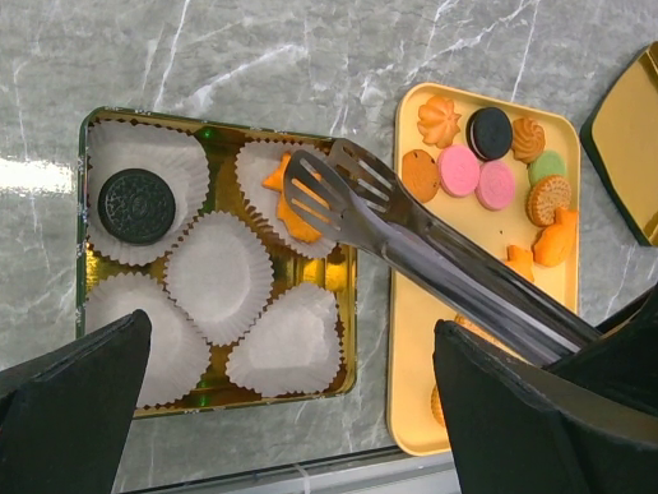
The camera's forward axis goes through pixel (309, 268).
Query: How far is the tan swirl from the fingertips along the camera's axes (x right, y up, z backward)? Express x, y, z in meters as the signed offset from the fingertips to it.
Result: (0.211, 0.138, -0.314)
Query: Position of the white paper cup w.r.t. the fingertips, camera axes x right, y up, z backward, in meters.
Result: (-0.077, 0.084, -0.167)
